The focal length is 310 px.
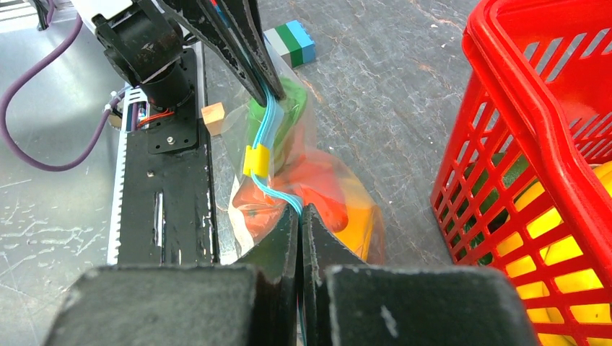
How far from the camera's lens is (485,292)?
0.032 m

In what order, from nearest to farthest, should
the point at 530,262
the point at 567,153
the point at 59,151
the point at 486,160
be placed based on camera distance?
the point at 567,153 < the point at 530,262 < the point at 486,160 < the point at 59,151

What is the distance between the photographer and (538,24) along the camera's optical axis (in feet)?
0.605

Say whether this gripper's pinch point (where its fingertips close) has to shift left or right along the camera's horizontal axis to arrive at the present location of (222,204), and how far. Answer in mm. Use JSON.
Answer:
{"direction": "left", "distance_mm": 101}

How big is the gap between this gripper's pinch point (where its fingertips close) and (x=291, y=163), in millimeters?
25

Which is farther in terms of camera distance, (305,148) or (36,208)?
(36,208)

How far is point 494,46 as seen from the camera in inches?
6.18

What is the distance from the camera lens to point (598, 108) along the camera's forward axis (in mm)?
271

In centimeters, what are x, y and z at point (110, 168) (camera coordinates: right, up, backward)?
(-26.9, 0.8, -42.8)

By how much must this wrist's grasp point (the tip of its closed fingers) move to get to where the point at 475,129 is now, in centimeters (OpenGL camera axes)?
(12.0, 4.8, -6.6)

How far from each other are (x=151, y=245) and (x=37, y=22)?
21.55 inches

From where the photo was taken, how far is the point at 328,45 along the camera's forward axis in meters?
0.506

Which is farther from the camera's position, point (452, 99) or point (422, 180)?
point (452, 99)

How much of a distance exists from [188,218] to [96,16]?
0.793 ft

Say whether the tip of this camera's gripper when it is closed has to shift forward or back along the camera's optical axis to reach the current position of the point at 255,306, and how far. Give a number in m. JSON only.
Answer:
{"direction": "back", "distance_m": 0.114}

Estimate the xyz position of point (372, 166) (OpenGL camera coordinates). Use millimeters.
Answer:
(87, 10, -400)

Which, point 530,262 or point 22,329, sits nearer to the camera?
point 530,262

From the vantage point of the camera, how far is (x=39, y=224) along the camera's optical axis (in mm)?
396

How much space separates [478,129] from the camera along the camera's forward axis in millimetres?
210

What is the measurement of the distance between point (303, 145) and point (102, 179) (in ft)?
1.216

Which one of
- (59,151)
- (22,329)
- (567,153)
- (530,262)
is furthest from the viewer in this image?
(59,151)

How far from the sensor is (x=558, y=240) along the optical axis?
0.518 feet

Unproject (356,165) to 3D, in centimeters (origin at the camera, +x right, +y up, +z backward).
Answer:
(6.7, 1.1, -40.2)

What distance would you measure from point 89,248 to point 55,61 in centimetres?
37.4

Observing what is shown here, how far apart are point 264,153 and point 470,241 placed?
223 millimetres

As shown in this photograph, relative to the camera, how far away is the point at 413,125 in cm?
42.3

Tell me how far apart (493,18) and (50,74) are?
2.136 feet
